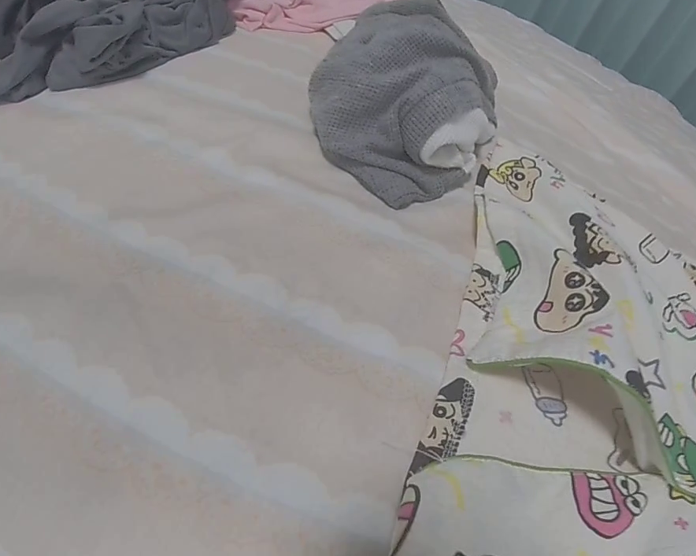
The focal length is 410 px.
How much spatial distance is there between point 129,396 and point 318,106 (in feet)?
0.726

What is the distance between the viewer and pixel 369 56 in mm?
268

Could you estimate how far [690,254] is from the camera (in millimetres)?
325

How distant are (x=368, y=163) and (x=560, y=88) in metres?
0.487

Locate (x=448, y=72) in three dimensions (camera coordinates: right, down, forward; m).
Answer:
(0.058, -0.139, 0.263)

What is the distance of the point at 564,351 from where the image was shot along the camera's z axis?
0.159 metres

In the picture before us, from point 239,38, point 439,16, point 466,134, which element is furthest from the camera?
point 239,38

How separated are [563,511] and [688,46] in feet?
5.263

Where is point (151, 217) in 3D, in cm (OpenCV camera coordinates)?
(-10.8, -3.6, 22.9)

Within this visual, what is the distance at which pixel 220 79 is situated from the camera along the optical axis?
36.0 centimetres

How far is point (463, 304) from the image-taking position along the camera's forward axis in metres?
0.213

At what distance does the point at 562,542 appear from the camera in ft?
0.380

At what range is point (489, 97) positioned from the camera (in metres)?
0.343

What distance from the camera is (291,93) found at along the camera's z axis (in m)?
0.357

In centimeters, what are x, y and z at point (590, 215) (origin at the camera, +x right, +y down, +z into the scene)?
(17.4, -5.5, 27.1)

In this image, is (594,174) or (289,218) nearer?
(289,218)

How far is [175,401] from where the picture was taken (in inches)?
6.15

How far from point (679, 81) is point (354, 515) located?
1.663m

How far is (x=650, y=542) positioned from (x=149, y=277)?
0.264 metres

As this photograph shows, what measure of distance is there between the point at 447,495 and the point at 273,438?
0.070 meters

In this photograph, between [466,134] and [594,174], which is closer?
[466,134]

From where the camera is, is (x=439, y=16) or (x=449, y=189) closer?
(x=449, y=189)

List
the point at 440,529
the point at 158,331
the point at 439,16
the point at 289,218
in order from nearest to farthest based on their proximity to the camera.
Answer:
the point at 440,529 → the point at 158,331 → the point at 289,218 → the point at 439,16
